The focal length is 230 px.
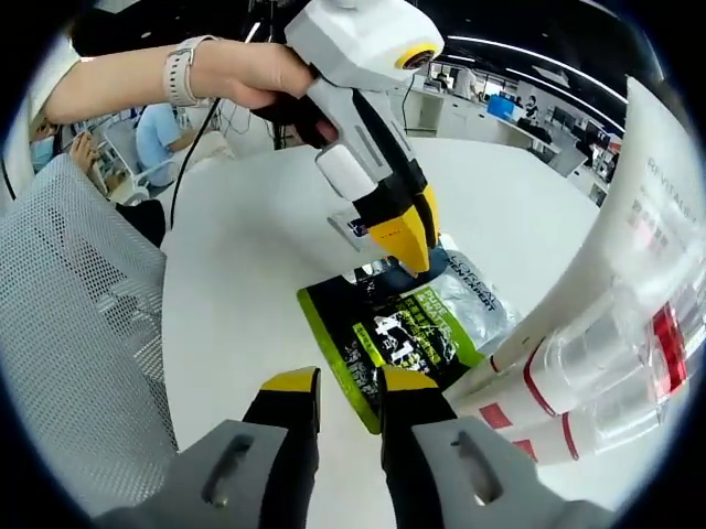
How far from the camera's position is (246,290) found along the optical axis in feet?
0.567

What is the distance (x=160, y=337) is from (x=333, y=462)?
0.168 meters

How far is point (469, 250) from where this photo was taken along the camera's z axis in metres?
0.221

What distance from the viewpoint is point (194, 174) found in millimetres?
323

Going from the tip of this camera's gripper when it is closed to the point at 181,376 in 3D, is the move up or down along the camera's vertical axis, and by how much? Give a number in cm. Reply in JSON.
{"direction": "down", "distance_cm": 2.3}

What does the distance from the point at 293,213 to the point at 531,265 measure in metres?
0.281

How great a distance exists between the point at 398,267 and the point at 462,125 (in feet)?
9.110

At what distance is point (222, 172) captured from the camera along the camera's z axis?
1.051ft

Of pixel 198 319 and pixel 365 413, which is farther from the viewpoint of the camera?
pixel 198 319

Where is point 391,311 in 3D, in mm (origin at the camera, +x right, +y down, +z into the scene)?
(29, 33, 164)

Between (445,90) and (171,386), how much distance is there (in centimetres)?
429.9

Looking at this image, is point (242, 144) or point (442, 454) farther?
point (242, 144)

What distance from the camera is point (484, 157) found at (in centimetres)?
48.2

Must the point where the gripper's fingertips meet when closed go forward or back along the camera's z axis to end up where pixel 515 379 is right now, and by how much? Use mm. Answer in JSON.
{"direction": "back", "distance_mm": 65}

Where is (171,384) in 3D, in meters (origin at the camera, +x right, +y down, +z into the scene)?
(-0.125, 0.084, 0.111)

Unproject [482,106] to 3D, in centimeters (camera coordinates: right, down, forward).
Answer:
(169.9, -203.8, 211.4)

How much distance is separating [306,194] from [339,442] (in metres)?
0.256

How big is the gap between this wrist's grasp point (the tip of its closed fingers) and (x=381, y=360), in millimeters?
15

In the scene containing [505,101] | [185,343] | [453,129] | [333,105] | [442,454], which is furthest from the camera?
[453,129]

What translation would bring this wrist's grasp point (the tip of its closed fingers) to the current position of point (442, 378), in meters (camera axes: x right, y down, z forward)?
(0.049, 0.019, 0.003)

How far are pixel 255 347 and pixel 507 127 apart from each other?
2775 mm

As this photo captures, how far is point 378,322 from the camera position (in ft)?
0.518

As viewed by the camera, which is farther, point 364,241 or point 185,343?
point 364,241

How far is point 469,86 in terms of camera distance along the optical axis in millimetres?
2749

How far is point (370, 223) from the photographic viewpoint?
5.31 inches

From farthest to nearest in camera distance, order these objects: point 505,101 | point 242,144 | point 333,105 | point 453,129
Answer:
point 453,129 > point 505,101 > point 242,144 > point 333,105

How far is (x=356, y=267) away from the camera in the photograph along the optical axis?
0.642ft
